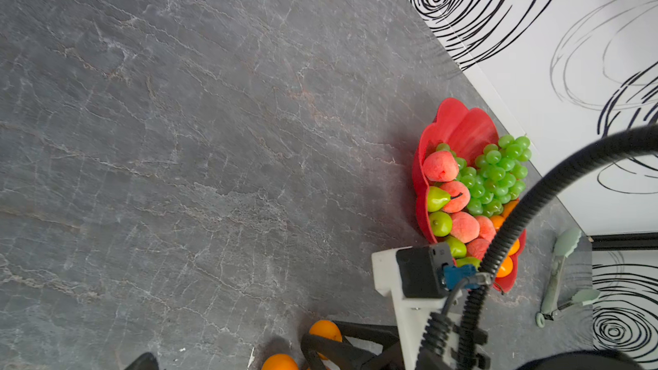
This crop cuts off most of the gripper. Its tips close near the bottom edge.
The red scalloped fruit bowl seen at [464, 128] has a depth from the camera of 42.1 centimetres.
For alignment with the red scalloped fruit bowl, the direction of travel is right.
